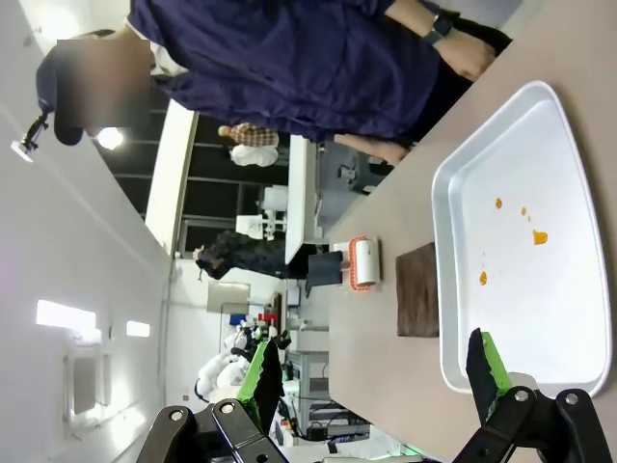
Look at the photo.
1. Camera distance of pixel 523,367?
34.4 centimetres
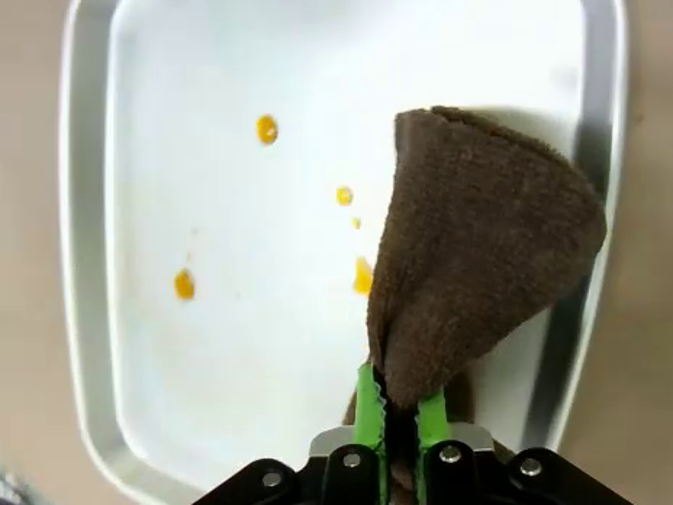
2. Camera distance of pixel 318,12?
23.4 centimetres
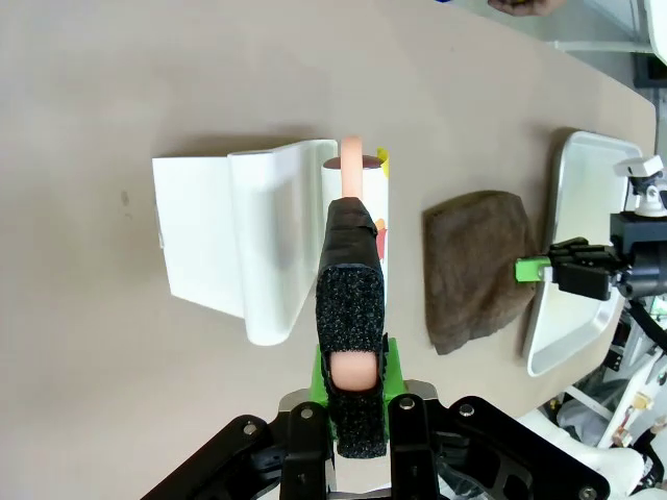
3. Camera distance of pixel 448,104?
31.9 centimetres
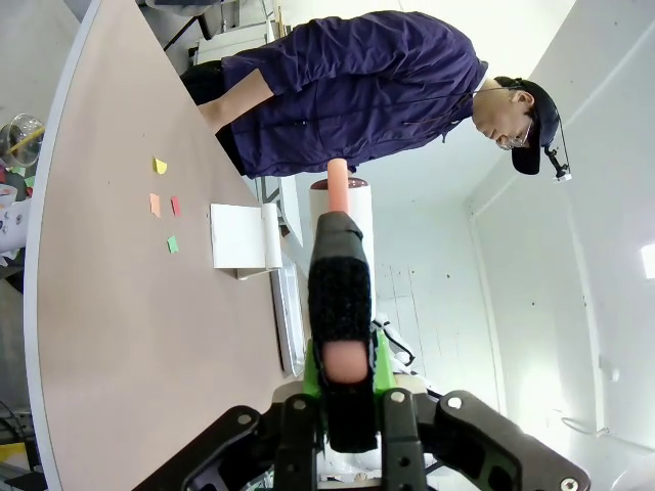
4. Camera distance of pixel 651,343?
148.7 centimetres
